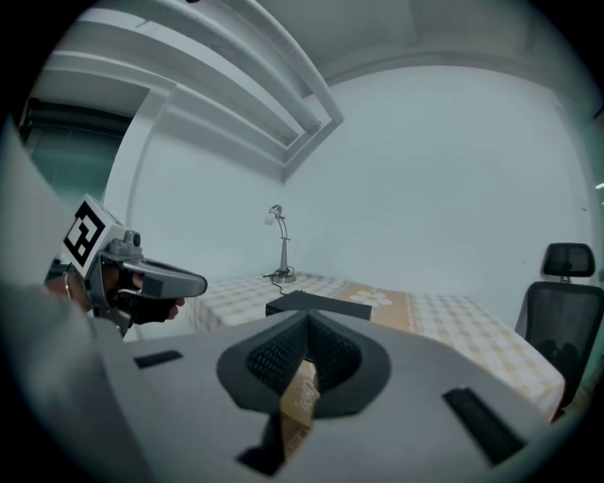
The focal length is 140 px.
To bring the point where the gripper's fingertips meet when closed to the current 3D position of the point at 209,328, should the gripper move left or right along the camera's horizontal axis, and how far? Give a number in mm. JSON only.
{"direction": "left", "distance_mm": 320}

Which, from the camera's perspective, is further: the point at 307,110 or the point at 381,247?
the point at 307,110

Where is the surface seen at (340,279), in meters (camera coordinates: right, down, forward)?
(0.199, 0.229, 0.808)

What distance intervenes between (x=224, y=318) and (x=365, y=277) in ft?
2.265

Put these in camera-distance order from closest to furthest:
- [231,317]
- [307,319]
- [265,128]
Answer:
[307,319], [231,317], [265,128]

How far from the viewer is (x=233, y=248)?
80.9 centimetres

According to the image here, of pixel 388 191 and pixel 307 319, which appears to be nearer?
pixel 307 319

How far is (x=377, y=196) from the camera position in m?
0.723

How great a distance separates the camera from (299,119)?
0.861m

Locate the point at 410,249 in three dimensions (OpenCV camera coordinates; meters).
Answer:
(0.521, 0.043, 0.622)

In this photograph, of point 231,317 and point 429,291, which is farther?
point 429,291

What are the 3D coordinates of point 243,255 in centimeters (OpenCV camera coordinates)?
(-40.5, 9.2, 86.0)

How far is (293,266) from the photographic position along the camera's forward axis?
40.30 inches

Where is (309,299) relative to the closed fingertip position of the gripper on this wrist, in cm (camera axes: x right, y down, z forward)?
(1.3, 8.9, 22.3)

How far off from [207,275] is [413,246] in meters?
1.094

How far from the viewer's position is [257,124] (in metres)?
0.871

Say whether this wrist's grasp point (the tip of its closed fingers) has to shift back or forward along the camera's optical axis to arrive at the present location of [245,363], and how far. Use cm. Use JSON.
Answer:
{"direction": "back", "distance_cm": 6.6}

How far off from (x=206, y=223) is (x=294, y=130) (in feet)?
3.336

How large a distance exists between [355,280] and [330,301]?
0.508 metres

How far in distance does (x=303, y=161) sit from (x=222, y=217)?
72.4 cm

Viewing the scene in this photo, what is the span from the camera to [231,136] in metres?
0.742

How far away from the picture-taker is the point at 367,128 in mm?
745

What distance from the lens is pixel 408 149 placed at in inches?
24.28

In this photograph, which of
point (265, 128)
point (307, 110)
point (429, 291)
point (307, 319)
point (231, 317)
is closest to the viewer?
point (307, 319)

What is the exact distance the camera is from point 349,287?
725mm

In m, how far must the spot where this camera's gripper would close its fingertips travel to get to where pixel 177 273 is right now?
0.144

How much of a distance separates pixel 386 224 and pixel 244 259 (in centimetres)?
86.5
